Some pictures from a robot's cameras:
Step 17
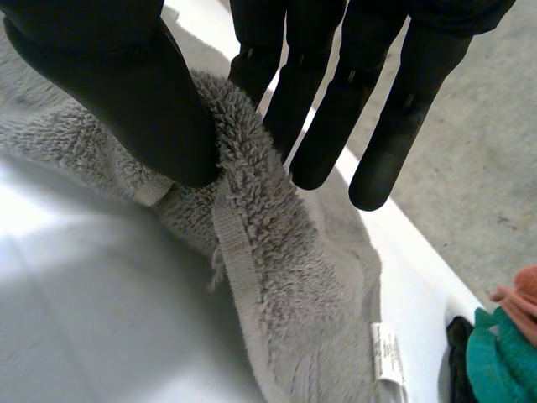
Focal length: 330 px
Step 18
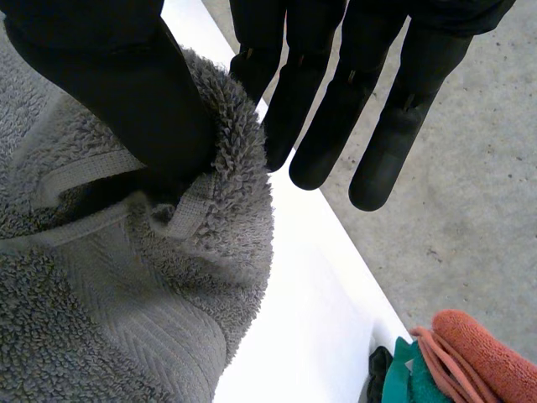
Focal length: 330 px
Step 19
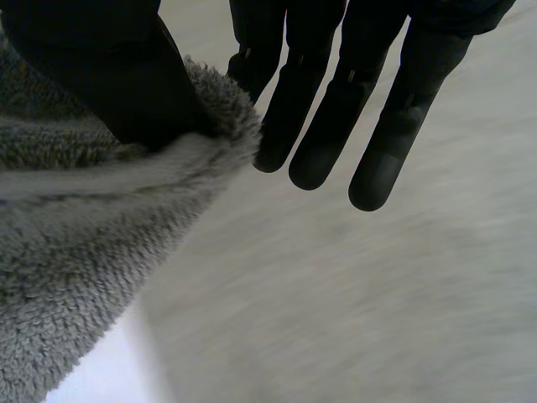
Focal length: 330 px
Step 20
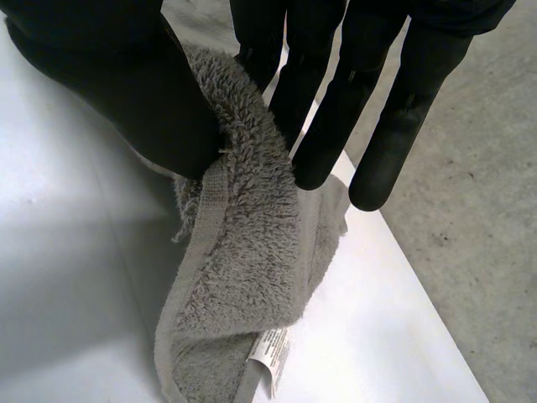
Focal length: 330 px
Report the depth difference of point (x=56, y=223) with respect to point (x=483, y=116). Around -35.8 centimetres.
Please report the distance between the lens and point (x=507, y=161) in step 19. Around 53.4 centimetres.
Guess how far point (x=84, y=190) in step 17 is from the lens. Around 16.1 centimetres.
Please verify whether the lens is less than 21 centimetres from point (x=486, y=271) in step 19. No.
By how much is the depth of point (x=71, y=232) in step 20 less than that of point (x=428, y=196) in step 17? 35.3 centimetres.
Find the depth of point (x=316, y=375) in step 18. Around 27.5 centimetres.
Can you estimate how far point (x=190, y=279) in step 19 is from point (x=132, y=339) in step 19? Around 12.8 centimetres.
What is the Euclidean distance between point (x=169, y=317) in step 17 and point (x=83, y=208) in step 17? Around 6.5 centimetres.
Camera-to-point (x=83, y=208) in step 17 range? Around 15.4 centimetres.
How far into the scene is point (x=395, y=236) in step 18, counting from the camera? Around 56.9 centimetres.
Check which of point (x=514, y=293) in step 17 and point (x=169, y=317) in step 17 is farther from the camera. Point (x=514, y=293) in step 17.
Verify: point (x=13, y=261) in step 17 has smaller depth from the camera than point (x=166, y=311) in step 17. Yes.
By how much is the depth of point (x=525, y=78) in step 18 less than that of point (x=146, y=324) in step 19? 10.2 centimetres.
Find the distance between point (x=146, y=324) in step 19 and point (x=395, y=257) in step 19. Around 43.7 centimetres.
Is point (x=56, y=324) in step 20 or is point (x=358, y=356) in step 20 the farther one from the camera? Point (x=358, y=356) in step 20.
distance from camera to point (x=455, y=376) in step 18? Around 27.2 centimetres.
